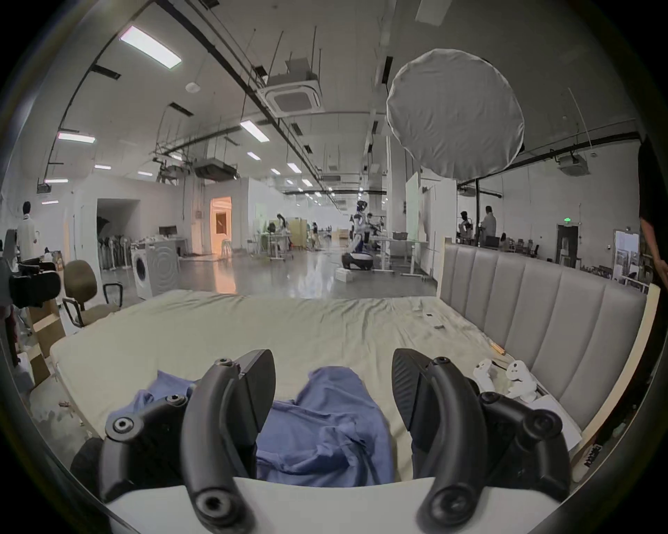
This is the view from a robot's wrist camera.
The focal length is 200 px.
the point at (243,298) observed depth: 115.5 cm
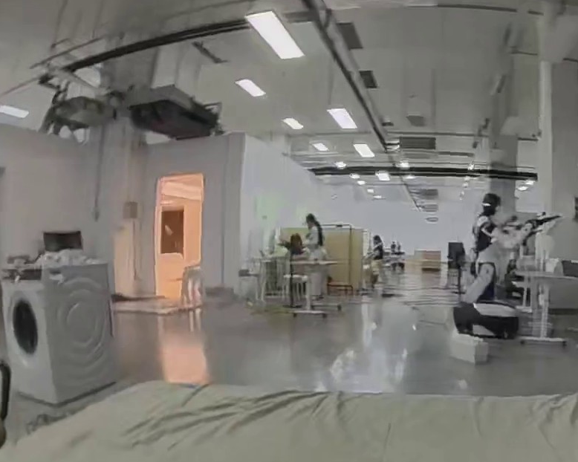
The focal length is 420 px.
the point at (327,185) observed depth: 817.4 cm
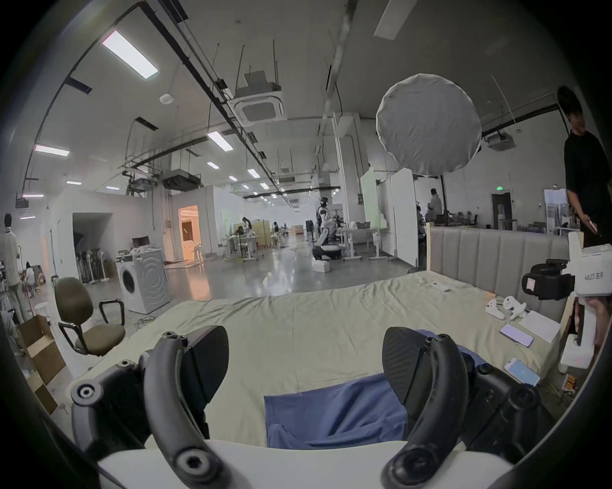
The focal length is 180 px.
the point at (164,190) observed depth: 589.1 cm
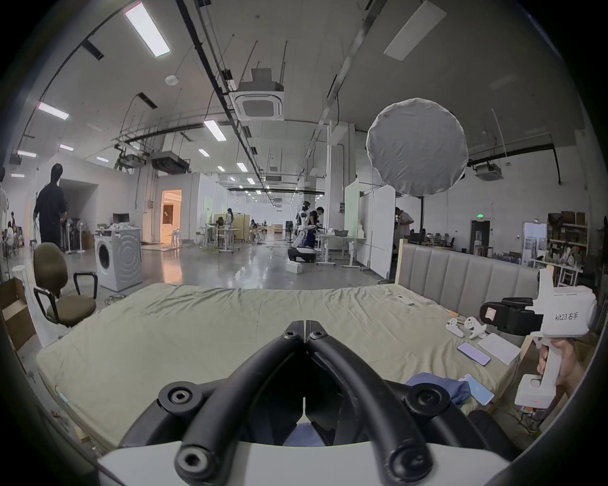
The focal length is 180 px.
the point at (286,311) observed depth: 91.0 cm
